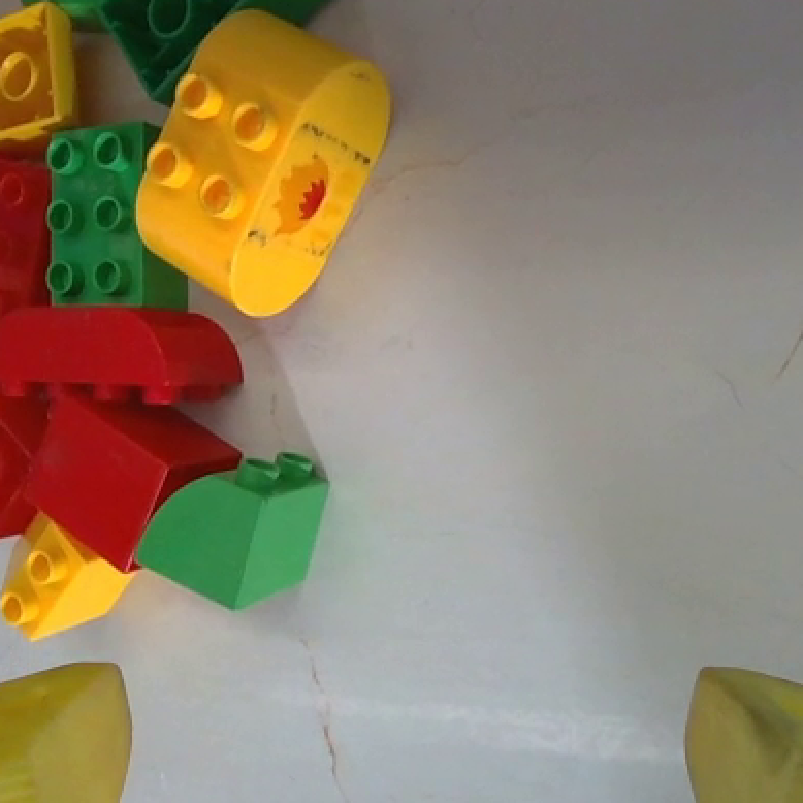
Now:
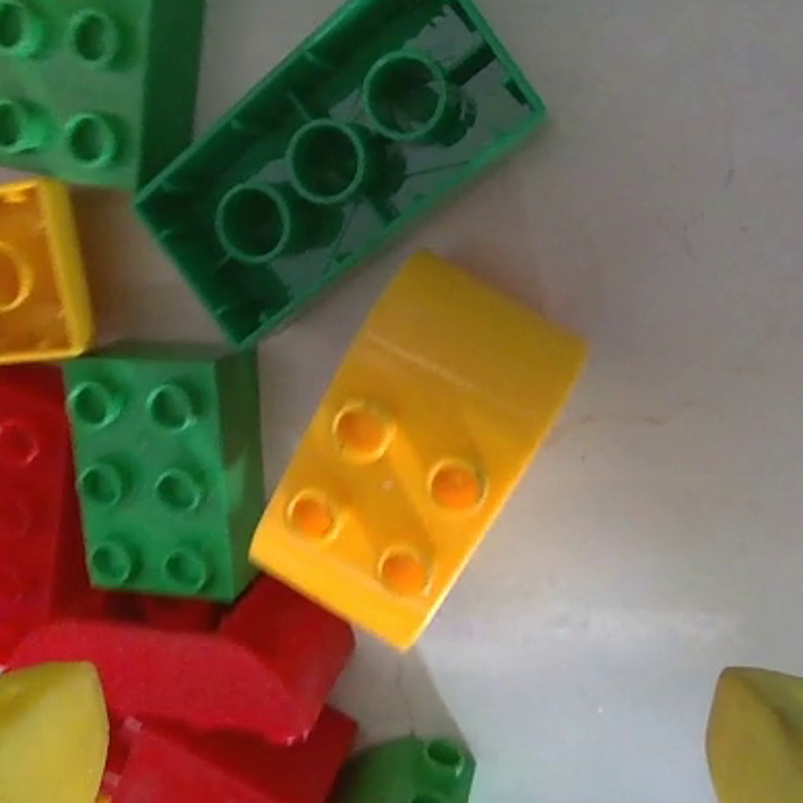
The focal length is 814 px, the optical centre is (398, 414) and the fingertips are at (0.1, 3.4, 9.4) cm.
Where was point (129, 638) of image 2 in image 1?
[59, 316]
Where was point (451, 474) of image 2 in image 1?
[248, 116]
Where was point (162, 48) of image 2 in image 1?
out of view
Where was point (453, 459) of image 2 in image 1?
[247, 104]
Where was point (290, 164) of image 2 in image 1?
out of view
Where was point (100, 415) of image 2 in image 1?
[64, 162]
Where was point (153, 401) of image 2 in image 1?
[99, 146]
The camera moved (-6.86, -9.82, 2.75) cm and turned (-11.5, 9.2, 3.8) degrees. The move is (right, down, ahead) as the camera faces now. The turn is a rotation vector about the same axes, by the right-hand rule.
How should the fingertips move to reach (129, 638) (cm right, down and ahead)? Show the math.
In image 1: (59, 316)
Lens distortion: small
With the camera's turn undone = (59, 316) rotated by (11.5, -9.2, -3.8) degrees = (-140, 158)
Shift in y = 158 - 638 = -480 px
Pixels from centre = 158 - 414 = -256 px
Depth = (focal length * move down - pixels from centre * move ahead) / shift = (814 * (-9.82) - (-256) * 2.75) / (-480) = (-7993.48 - (-704)) / (-480) = -7289.48 / (-480) = 15.2 cm
Right of the camera = (x - centre x) * depth / focal length = (129 - 398) * 15.2 / 814 = -5.0 cm
Down from the camera = (y - centre y) * depth / focal length = (638 - 414) * 15.2 / 814 = 4.2 cm
From the fingertips = (right, down, depth) - fingertips = (-5.0, 4.2, 15.2) - (0.1, 3.4, 9.4) = (-5.1, 0.8, 5.8) cm
Is that point where the fingertips would close? no
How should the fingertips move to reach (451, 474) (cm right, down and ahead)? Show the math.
In image 1: (248, 116)
Lens distortion: small
With the camera's turn undone = (248, 116) rotated by (11.5, -9.2, -3.8) degrees = (54, -91)
Shift in y = -91 - 474 = -565 px
Pixels from centre = -91 - 414 = -505 px
Depth = (focal length * move down - pixels from centre * move ahead) / shift = (814 * (-9.82) - (-505) * 2.75) / (-565) = (-7993.48 - (-1388.75)) / (-565) = -6604.73 / (-565) = 11.7 cm
Right of the camera = (x - centre x) * depth / focal length = (451 - 398) * 11.7 / 814 = 0.8 cm
Down from the camera = (y - centre y) * depth / focal length = (474 - 414) * 11.7 / 814 = 0.9 cm
From the fingertips = (right, down, depth) - fingertips = (0.8, 0.9, 11.7) - (0.1, 3.4, 9.4) = (0.7, -2.5, 2.3) cm
Is that point where the fingertips would close? no
